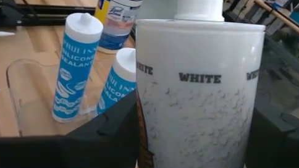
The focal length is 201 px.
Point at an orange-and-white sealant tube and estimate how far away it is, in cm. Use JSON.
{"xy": [199, 111], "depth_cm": 6.6}
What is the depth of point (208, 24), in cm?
6.0
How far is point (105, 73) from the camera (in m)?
0.52
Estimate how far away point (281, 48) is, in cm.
241.6
